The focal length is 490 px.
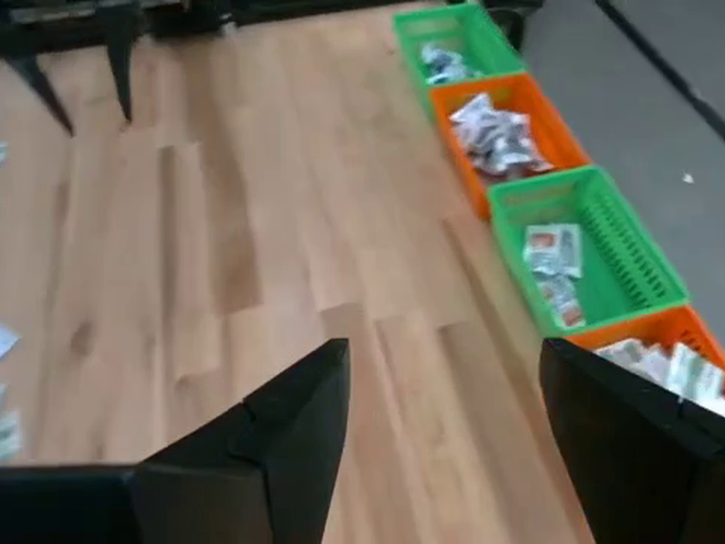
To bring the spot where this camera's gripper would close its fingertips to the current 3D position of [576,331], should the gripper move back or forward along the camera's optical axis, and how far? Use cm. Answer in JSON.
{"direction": "forward", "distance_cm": 23.2}

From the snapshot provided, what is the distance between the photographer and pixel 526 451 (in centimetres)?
35.4

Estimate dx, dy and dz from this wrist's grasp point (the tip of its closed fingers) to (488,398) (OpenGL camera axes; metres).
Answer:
(0.080, -0.081, -0.271)

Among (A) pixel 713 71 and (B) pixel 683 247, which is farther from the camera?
(A) pixel 713 71

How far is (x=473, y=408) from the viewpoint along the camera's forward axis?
0.375 m

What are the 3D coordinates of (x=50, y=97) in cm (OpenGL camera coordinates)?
(-22.3, 12.5, -37.0)

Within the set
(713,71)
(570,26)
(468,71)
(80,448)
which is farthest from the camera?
(570,26)

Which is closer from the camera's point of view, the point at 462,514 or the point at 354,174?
the point at 462,514

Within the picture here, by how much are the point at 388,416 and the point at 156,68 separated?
1.741 feet

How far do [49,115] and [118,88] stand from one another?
0.282 metres

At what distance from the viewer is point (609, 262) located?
1.403 ft

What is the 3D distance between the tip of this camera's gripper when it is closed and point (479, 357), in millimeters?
304

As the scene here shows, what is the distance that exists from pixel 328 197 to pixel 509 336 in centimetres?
22.8

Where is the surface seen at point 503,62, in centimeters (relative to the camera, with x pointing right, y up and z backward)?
(16.3, 24.1, -54.8)

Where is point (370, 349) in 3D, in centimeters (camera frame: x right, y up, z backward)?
(0.8, -6.5, -40.8)

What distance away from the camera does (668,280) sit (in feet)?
1.203

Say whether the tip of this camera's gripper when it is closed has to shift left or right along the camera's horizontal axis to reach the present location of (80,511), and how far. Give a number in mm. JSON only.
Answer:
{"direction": "left", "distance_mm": 41}

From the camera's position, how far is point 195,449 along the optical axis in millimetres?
63

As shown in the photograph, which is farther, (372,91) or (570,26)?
(570,26)

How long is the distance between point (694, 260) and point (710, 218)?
205 millimetres

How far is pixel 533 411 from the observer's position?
0.370 m

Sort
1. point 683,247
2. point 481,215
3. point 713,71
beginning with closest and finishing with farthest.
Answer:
point 481,215 → point 683,247 → point 713,71

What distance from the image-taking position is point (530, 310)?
412 mm

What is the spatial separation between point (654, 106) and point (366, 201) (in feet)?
6.044

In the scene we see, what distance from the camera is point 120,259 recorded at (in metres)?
0.474

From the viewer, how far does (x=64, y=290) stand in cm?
45.6

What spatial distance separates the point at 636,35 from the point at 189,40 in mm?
2181
